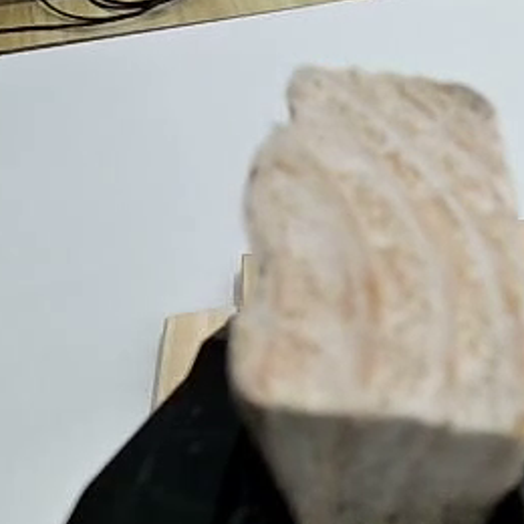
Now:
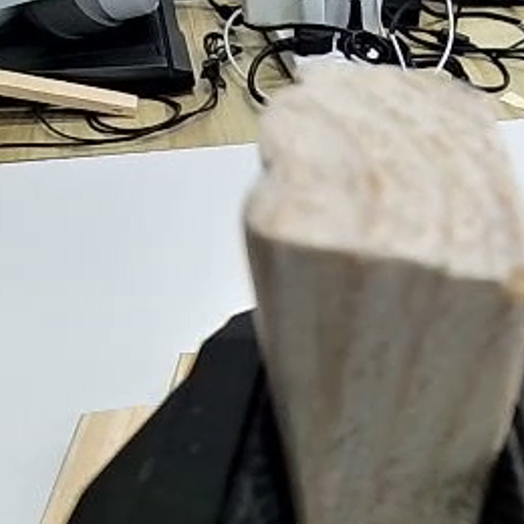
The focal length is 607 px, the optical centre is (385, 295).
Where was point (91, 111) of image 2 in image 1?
out of view
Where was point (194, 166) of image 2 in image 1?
[209, 44]
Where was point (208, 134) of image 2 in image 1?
[216, 2]
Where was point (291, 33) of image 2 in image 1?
out of view
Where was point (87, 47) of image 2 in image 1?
out of view
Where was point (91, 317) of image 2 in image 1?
[145, 220]
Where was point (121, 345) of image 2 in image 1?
[181, 247]
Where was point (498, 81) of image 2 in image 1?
out of view
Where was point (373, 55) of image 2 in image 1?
out of view
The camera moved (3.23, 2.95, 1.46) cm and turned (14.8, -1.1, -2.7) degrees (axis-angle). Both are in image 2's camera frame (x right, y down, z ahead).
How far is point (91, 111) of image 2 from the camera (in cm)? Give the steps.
In image 1: out of view, so can't triangulate
Estimated depth ~ 50.8 cm
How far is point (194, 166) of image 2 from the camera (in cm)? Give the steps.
In image 1: (209, 44)
Lens distortion: small
With the camera's turn undone = (209, 44) rotated by (-14.8, 1.1, 2.7) degrees = (241, 207)
Shift in x = 241 - 194 = 47 px
Pixels from centre = 241 - 385 = -144 px
Depth = (focal length * move right - pixels from centre * move ahead) / shift = (607 * 3.23 - (-144) * 1.46) / 47 = (1960.61 - (-210.24)) / 47 = 2170.85 / 47 = 46.2 cm
